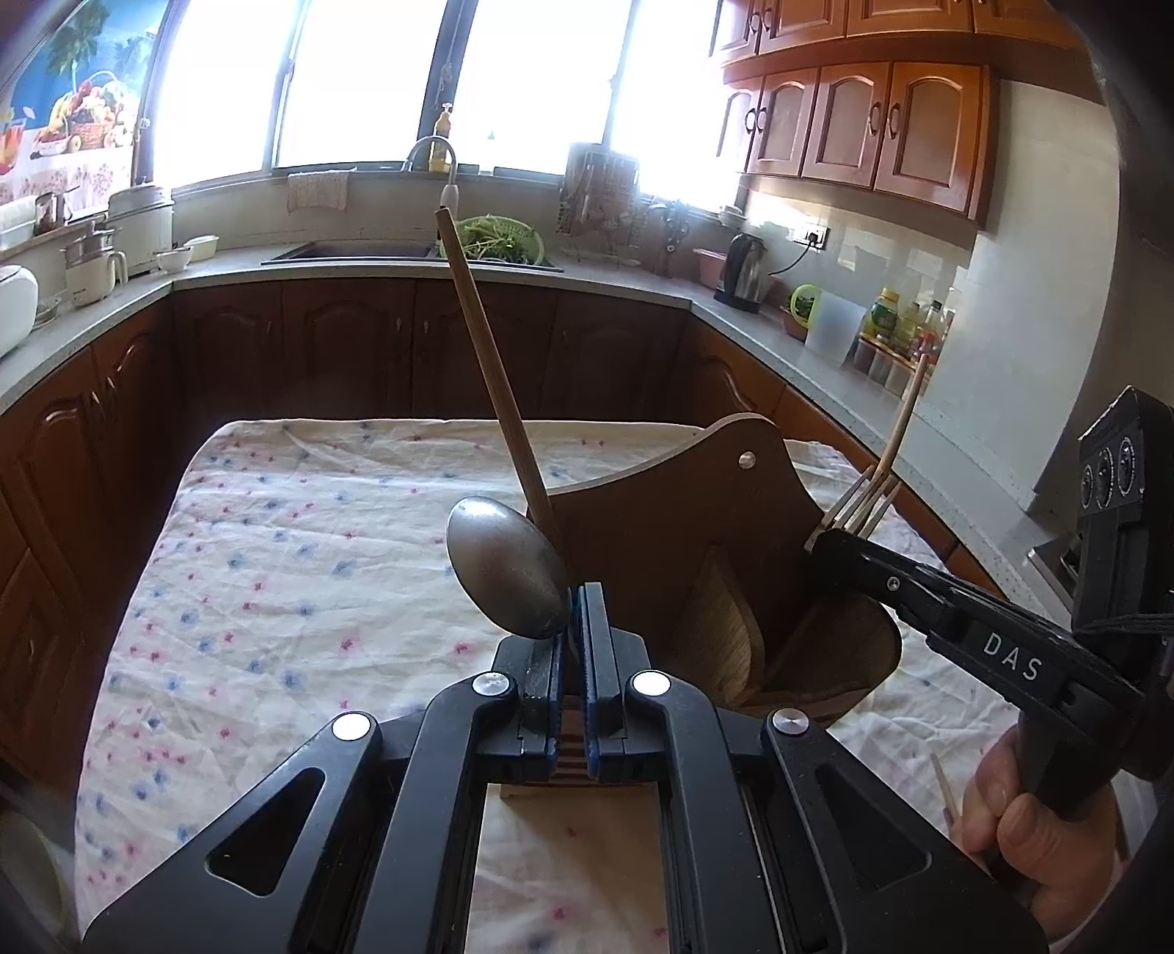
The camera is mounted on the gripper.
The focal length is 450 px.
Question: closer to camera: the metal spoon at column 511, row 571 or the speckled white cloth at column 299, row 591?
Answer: metal spoon

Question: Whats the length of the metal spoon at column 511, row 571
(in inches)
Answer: 1.4

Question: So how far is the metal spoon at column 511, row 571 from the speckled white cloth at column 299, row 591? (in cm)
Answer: 24.3

